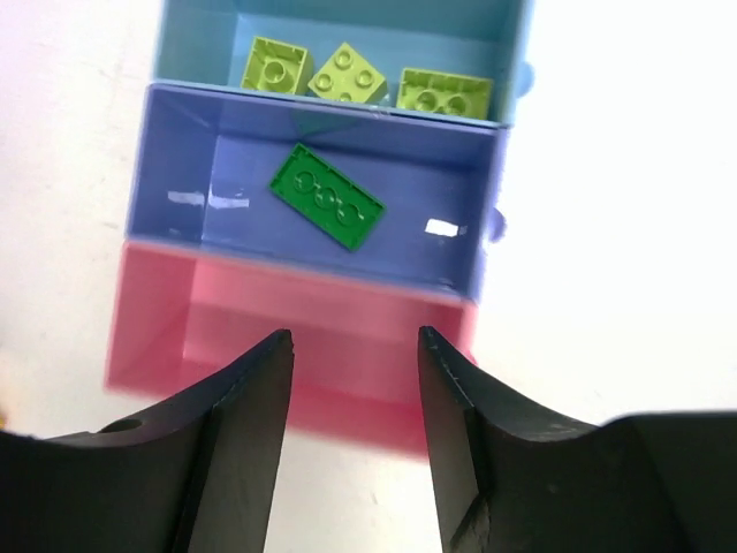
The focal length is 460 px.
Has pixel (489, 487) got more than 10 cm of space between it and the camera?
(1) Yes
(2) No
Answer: (2) No
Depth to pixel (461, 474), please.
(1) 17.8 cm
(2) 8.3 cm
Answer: (2) 8.3 cm
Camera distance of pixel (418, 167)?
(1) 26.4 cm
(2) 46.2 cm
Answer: (1) 26.4 cm
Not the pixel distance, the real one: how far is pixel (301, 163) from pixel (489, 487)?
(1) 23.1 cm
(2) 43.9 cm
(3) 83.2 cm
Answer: (1) 23.1 cm
